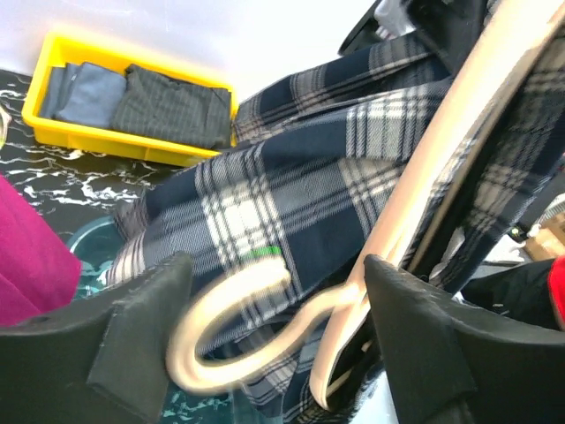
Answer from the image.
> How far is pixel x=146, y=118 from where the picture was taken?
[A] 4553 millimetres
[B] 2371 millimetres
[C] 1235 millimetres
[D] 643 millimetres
[D] 643 millimetres
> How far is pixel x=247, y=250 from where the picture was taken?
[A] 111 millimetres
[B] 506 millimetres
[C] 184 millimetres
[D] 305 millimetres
[C] 184 millimetres
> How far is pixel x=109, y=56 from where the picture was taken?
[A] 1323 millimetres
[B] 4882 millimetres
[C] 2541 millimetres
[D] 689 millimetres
[D] 689 millimetres
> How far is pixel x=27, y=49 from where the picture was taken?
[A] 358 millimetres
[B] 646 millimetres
[B] 646 millimetres
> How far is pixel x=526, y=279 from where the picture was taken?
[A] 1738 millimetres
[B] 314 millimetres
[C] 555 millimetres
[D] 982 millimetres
[D] 982 millimetres
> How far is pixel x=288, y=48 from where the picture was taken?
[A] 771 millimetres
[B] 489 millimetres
[A] 771 millimetres
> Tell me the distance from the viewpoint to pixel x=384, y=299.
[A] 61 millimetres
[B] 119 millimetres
[B] 119 millimetres
